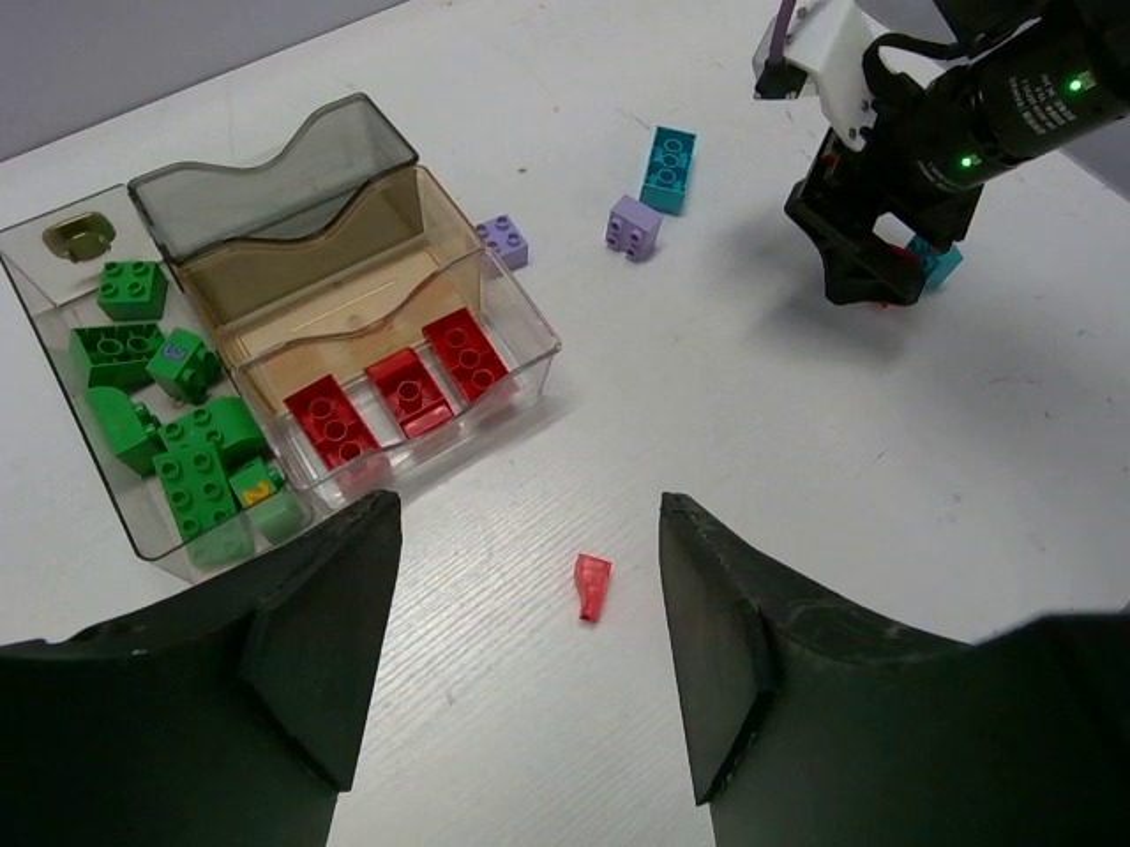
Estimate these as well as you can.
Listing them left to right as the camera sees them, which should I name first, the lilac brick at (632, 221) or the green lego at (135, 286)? the green lego
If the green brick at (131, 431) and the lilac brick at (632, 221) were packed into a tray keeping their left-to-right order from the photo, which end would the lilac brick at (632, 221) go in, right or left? right
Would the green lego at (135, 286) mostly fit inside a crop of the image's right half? no
